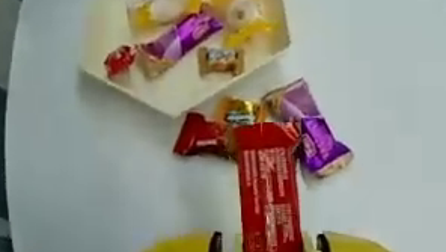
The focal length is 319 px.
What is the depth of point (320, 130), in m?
0.256
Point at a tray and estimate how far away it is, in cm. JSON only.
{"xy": [109, 47], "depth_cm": 28.6}
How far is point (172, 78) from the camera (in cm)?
27.9
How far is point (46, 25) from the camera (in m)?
0.304
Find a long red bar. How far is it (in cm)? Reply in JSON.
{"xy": [264, 205], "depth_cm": 13.2}
